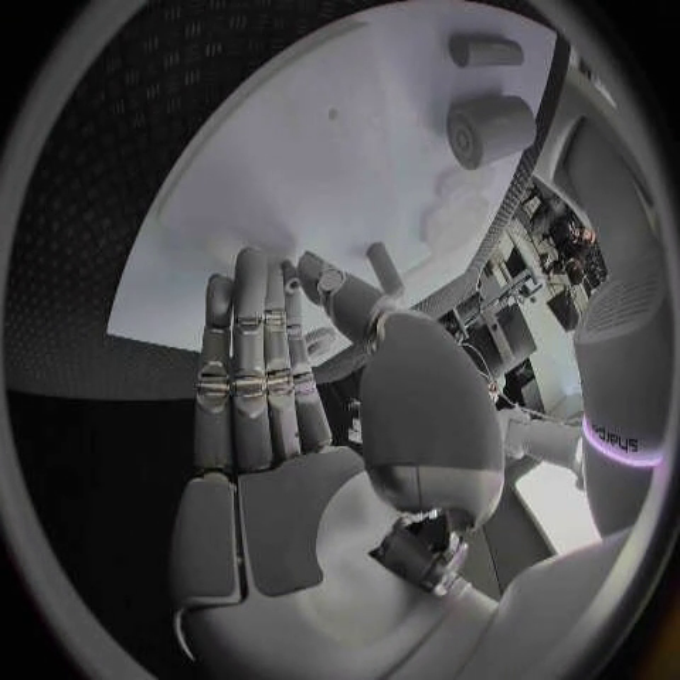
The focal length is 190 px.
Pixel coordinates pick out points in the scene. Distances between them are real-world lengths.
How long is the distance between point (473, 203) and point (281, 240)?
0.20 metres

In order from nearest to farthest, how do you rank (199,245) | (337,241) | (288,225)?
(199,245) < (288,225) < (337,241)

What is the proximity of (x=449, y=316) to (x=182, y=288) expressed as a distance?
142.5 cm

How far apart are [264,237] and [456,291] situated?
1.711 ft

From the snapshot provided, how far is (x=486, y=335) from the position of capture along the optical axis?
1.04 meters

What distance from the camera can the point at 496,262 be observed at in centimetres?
104.6

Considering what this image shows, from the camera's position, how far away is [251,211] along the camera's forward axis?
0.09 meters

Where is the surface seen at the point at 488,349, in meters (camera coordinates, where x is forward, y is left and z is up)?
(1.029, -1.017, -0.053)

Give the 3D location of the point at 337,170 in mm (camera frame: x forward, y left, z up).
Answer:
(91, -1, 76)

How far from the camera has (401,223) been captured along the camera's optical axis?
153mm

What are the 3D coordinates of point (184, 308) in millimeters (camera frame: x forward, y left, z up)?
(116, 113, 19)

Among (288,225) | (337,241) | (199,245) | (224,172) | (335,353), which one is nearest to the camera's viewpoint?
(224,172)

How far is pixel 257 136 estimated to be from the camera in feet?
0.20

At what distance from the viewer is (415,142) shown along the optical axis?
9.0cm

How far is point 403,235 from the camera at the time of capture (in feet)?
0.56

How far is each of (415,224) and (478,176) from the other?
7.8cm

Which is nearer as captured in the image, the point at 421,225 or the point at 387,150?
the point at 387,150

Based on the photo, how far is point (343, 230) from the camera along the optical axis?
5.24 inches

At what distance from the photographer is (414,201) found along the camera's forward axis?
0.444ft

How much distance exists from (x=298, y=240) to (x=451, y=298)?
51.6 centimetres

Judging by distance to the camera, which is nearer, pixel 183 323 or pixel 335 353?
pixel 183 323

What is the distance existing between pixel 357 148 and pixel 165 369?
25.9 centimetres

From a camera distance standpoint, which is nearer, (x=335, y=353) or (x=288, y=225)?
(x=288, y=225)
